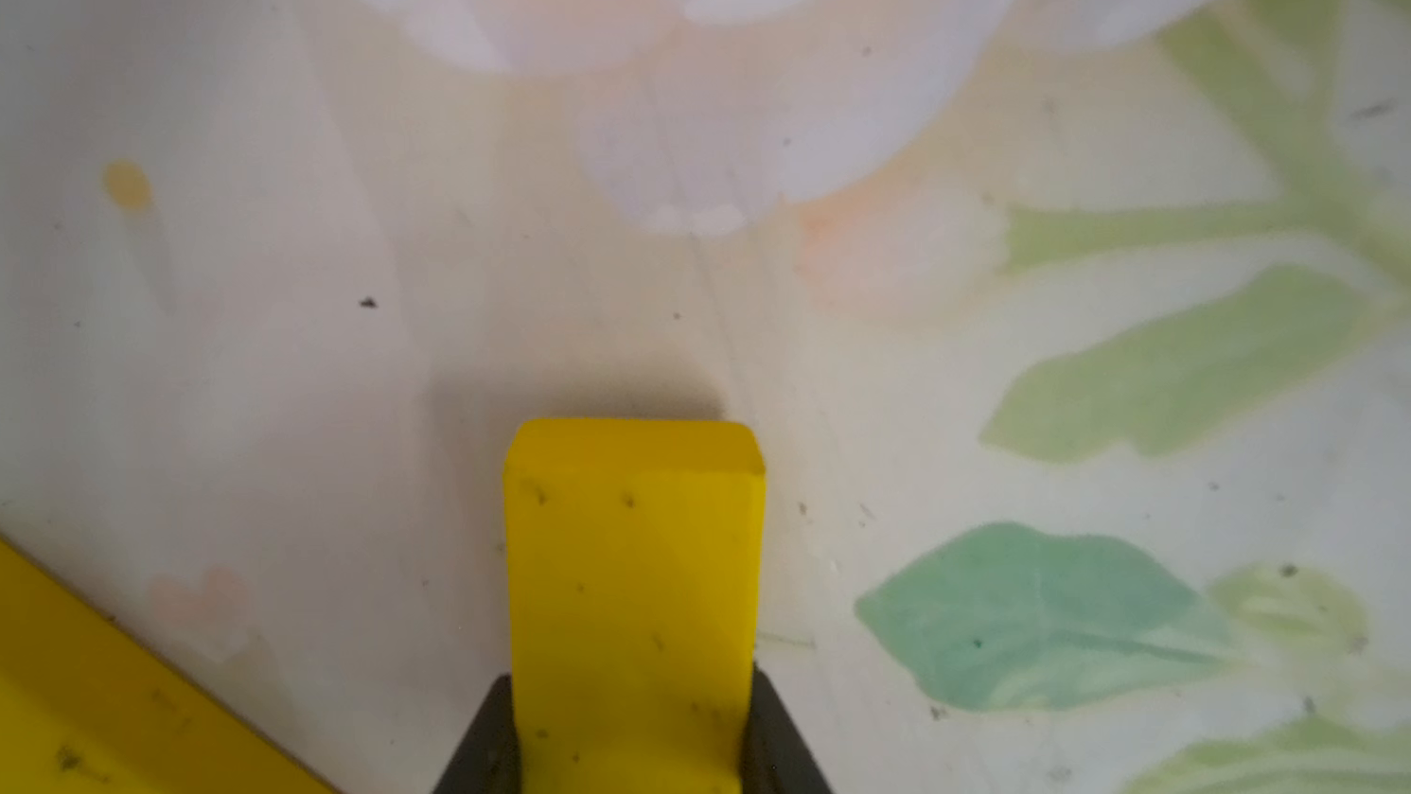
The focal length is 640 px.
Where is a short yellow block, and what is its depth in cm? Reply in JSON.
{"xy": [633, 570], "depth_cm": 7.5}
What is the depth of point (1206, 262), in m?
0.08
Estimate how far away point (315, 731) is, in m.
0.10
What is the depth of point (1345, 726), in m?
0.10
